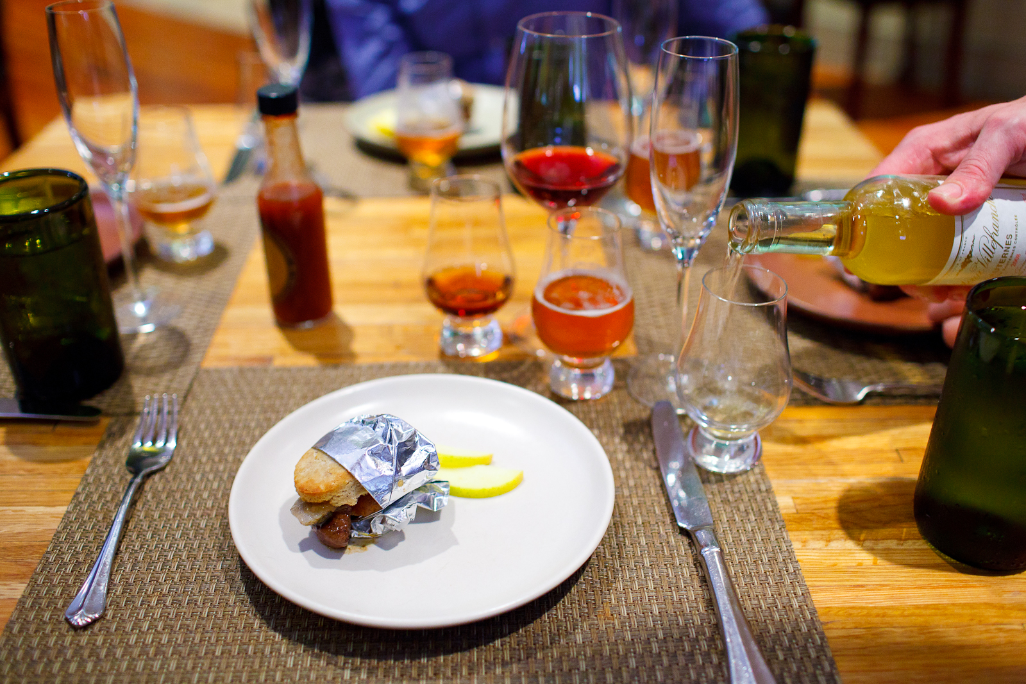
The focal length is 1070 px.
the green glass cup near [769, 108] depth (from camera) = 85 centimeters
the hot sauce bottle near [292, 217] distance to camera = 69 centimeters
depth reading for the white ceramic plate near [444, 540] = 54 centimeters
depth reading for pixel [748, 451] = 61 centimeters
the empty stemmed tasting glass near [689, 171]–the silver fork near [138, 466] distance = 36 centimeters
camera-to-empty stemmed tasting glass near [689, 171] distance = 65 centimeters
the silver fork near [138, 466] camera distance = 60 centimeters
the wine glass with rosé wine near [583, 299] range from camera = 65 centimeters
